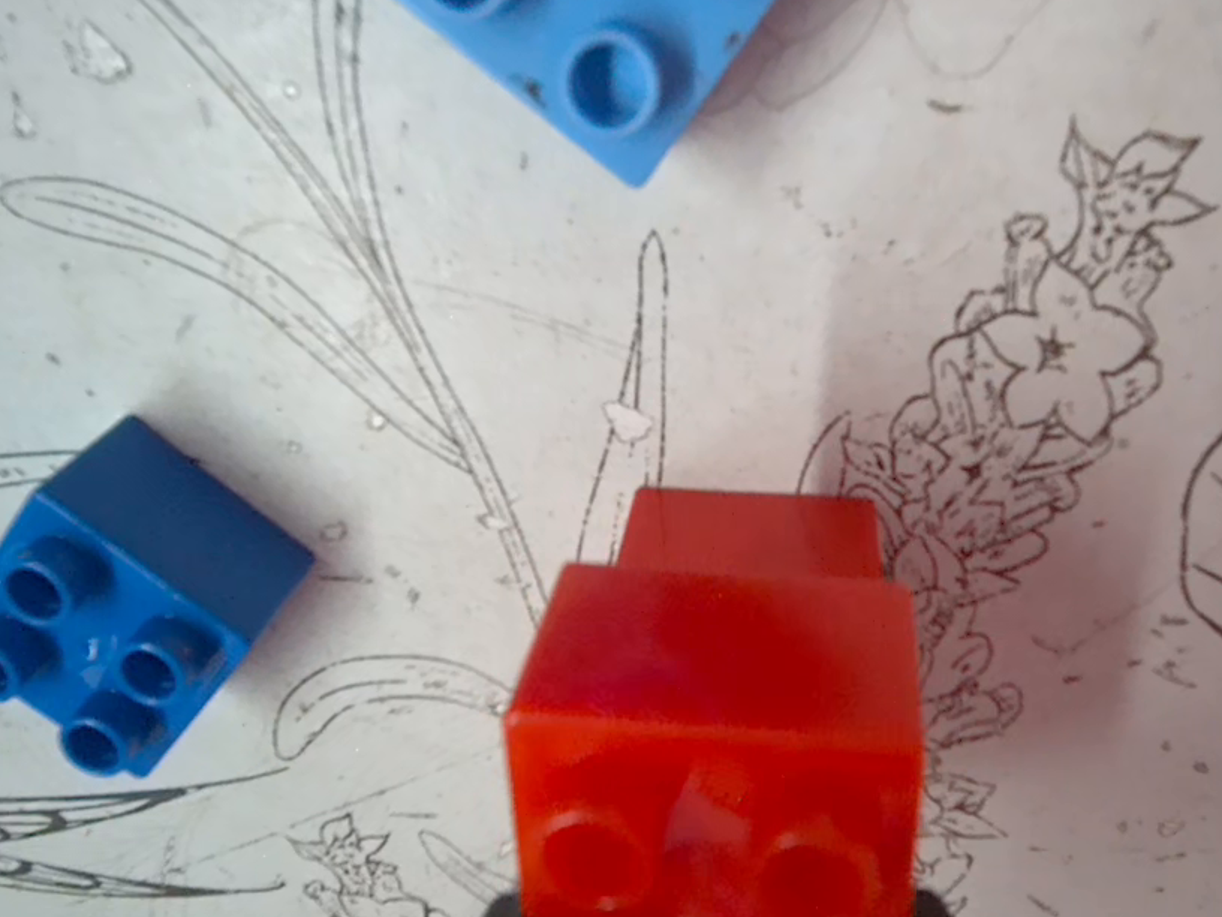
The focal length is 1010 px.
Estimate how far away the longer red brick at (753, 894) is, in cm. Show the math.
True span ≈ 3.1 cm
Edges: (519, 882), (913, 903)
Span in pixels = √((913 - 519)² + (903 - 882)²) = 395 px
Distance = focal length · true span / span in pixels = 1010 · 3.1 / 395 = 7.9 cm
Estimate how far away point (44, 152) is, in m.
0.125
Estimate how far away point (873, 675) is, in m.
0.081
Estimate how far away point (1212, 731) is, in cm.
14.4
